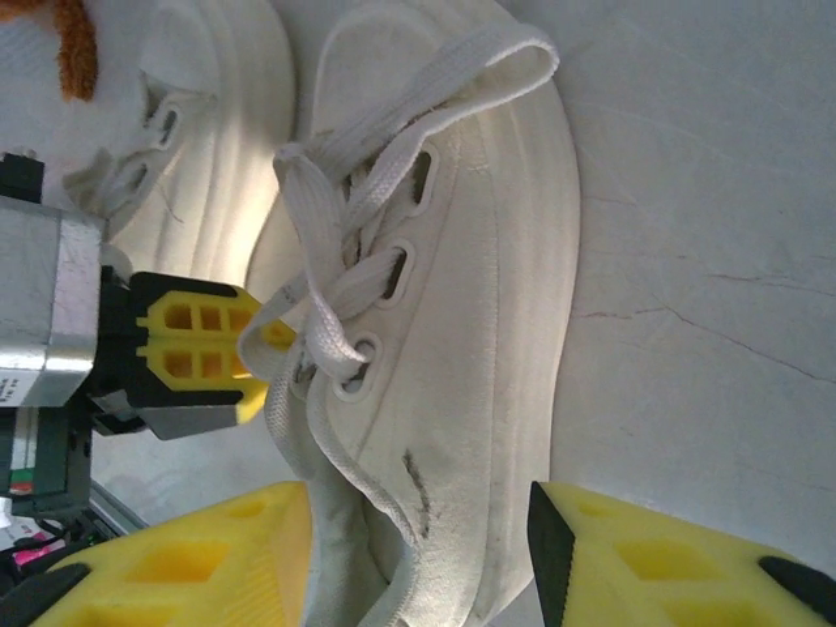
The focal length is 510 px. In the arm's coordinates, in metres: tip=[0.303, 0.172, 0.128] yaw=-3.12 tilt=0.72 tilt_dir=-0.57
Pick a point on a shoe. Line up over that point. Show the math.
Shoe: pixel (431, 195)
Going straight down, the gripper lands at: (609, 387)
Gap right in the picture ≈ -0.043 m
Gap up in the picture ≈ 0.068 m
Picture right, in the arm's axes = (cos(yaw), sin(yaw)) = (cos(-3.12), sin(-3.12)) = (-1.000, -0.022)
Picture up, in the arm's axes = (-sin(yaw), cos(yaw)) = (0.022, -1.000)
Move = gap right × picture right + gap up × picture up = -0.043 × (-1.000, -0.022) + 0.068 × (0.022, -1.000) = (0.044, -0.067) m
Target = tip + move = (0.303, 0.172) + (0.044, -0.067) = (0.347, 0.105) m
Length of the move = √(0.044² + (-0.067)²) = 0.080 m
Already lined up (within 0.02 m)? 0.080 ≥ 0.02, so no
